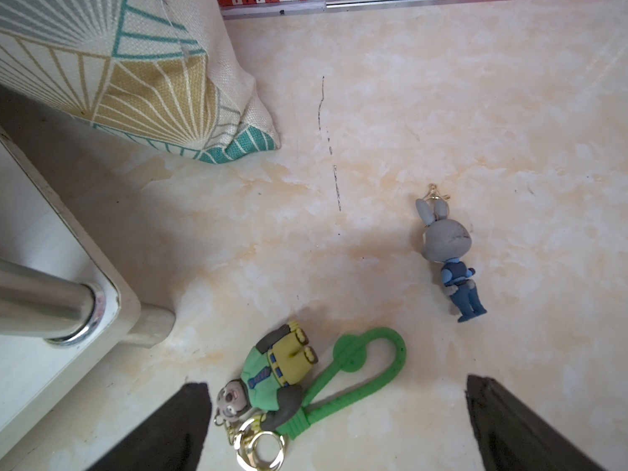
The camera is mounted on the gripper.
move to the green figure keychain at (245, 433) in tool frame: 2.2 inches left / 3.4 inches down / 1.7 inches forward.
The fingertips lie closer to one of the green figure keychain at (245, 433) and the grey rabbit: the green figure keychain.
